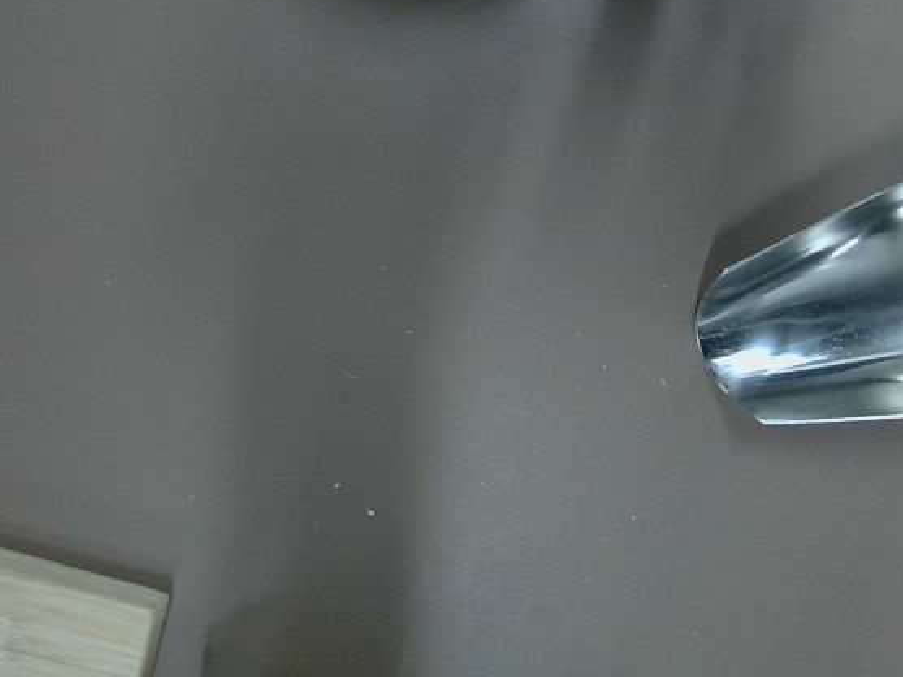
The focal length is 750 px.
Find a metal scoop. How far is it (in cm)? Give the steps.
Location: (894, 310)
Endpoints: (863, 201), (877, 418)
Size in the image = sqrt((877 - 863)^2 + (418 - 201)^2) = 217 px
Real size: about 9.2 cm
Distance = focal length * real size / size in the image = 750 * 9.2 / 217 = 31.8 cm
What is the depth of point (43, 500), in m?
0.33
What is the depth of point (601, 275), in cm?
33.2
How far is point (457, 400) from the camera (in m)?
0.33
